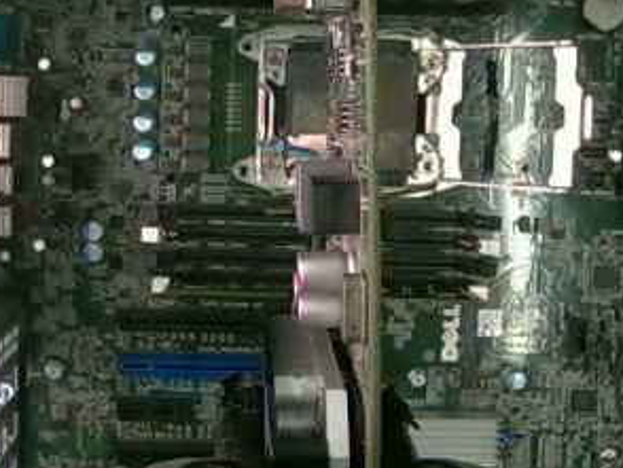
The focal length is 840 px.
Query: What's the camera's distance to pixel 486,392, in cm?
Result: It's about 39.4 centimetres away.
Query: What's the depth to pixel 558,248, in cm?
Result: Depth: 38.8 centimetres.
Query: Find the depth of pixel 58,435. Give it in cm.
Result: Estimated at 38.2 centimetres.
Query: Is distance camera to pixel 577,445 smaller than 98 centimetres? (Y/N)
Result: Y
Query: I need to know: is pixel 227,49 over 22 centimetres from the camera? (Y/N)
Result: Y
